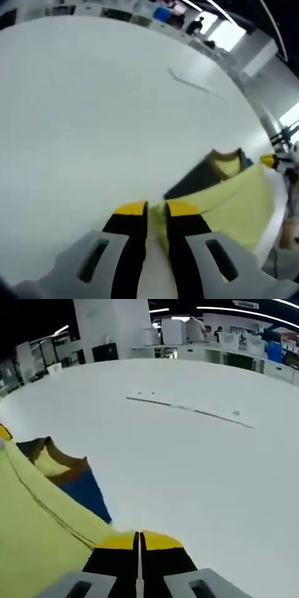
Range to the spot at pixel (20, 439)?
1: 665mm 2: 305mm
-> 2
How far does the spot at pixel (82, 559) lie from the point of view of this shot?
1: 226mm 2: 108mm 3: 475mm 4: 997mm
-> 2
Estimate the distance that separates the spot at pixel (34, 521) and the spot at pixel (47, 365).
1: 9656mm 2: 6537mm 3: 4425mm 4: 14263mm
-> 2
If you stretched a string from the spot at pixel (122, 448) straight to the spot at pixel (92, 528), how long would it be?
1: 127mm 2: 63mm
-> 1
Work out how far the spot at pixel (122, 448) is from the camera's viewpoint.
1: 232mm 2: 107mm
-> 1
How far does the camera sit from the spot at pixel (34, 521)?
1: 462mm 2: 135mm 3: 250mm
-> 2
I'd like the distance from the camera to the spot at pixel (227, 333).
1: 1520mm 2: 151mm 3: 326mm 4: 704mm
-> 1
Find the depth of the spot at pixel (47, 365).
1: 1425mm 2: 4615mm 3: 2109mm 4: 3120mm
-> 2
